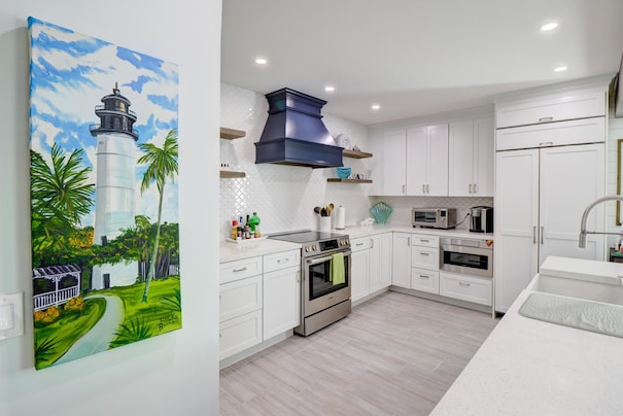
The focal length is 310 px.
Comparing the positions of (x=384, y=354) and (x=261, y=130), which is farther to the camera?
(x=261, y=130)

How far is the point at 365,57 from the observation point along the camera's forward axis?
2588 millimetres

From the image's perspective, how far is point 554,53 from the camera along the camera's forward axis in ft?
8.09

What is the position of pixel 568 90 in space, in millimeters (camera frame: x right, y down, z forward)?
(2664, -1220, 3127)

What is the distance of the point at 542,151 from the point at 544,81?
2.37 ft

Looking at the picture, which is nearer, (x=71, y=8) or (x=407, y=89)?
(x=71, y=8)

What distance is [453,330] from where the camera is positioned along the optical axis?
337cm

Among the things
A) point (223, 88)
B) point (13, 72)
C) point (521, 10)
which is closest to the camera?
point (13, 72)

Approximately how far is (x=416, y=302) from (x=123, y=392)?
387 centimetres

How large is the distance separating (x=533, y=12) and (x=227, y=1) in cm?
192

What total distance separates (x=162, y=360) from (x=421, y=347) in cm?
257

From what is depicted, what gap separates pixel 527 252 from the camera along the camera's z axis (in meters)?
3.46

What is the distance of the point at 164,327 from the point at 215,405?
1.49 ft

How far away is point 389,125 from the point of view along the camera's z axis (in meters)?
4.91

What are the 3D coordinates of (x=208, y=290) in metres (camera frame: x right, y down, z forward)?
(-0.42, 0.33, 1.27)

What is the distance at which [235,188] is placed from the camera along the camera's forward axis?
11.0 ft

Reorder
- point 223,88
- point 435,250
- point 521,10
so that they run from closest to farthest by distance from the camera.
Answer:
point 521,10 → point 223,88 → point 435,250

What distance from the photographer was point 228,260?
253 centimetres

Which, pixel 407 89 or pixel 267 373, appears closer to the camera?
pixel 267 373

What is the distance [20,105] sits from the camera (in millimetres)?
853

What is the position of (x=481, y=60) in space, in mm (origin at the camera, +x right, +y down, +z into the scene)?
(1460, -1269, 2609)

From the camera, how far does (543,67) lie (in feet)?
9.00

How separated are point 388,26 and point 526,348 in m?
2.03
